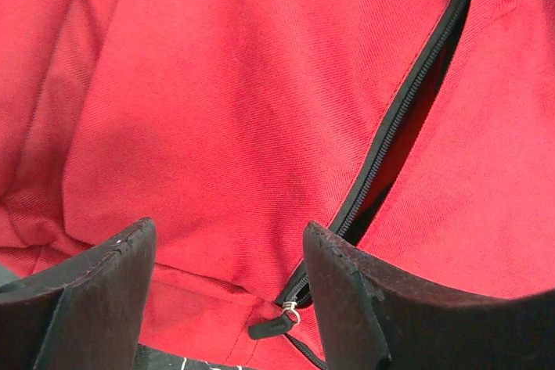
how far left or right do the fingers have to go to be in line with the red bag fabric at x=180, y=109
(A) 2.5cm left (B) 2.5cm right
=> A
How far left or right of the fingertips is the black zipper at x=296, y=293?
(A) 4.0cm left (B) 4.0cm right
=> B
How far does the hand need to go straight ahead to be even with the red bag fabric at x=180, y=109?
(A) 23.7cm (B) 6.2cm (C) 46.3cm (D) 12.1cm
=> B
